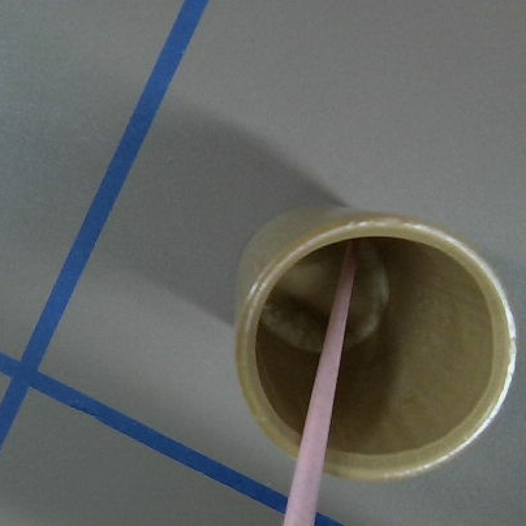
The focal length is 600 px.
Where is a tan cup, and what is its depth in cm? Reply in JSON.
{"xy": [431, 348], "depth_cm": 22.6}
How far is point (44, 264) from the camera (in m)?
0.305
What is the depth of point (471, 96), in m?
0.278
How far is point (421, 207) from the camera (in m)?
0.289
